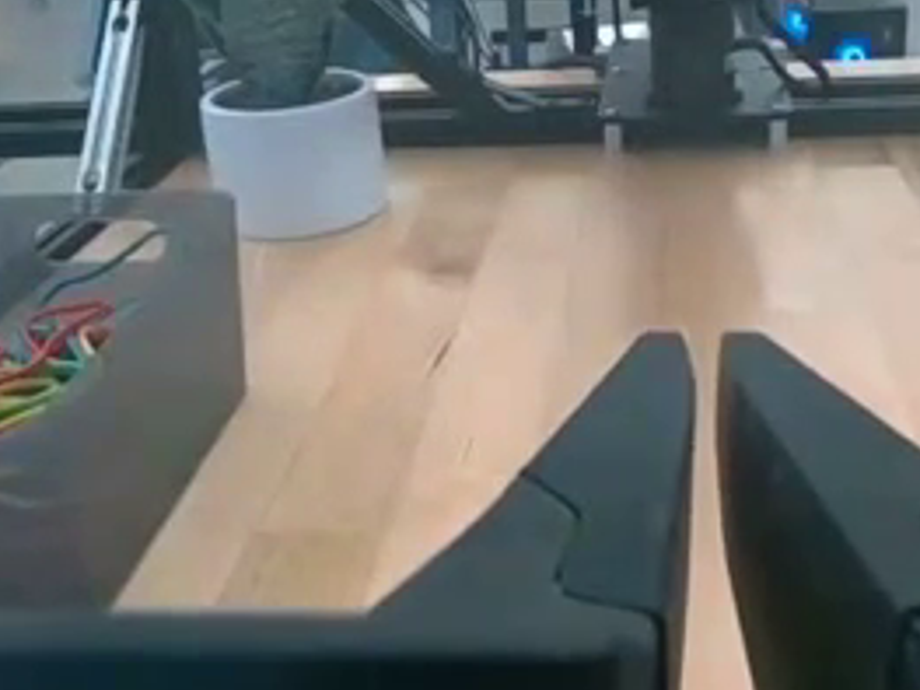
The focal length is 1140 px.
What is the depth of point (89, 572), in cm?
34.4
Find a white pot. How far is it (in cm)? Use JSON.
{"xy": [299, 169], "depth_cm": 61.0}
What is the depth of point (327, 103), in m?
0.606
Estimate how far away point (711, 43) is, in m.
0.732
